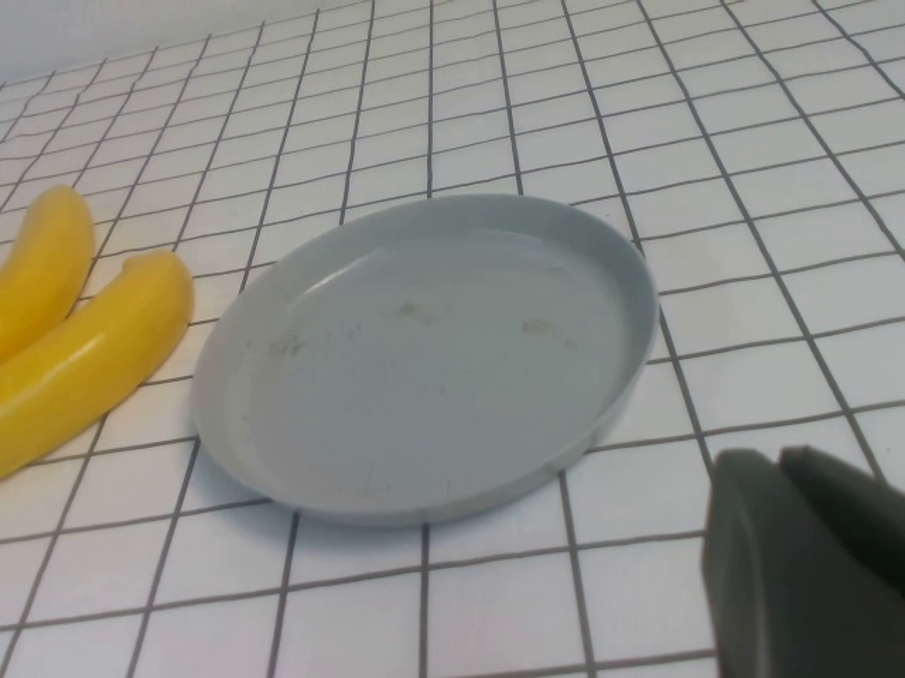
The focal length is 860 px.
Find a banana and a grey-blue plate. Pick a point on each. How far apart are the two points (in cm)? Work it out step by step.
Banana: pixel (61, 382), depth: about 36.2 cm
Grey-blue plate: pixel (441, 349), depth: about 36.1 cm
Offset in the image plane: about 16.0 cm
Depth offset = 36.2 - 36.1 = 0.1 cm
Total distance = sqrt(offset in the image plane^2 + depth offset^2) = sqrt(16.0^2 + 0.1^2) = 16.0 cm
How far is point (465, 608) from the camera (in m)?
0.270
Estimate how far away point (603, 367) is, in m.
0.331
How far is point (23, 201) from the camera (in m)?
0.571
